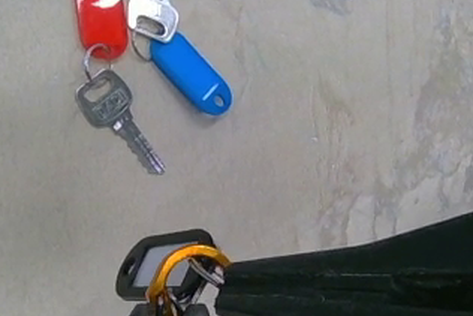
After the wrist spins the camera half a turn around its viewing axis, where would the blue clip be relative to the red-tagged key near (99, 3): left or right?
left
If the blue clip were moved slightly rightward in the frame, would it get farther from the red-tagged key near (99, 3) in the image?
yes
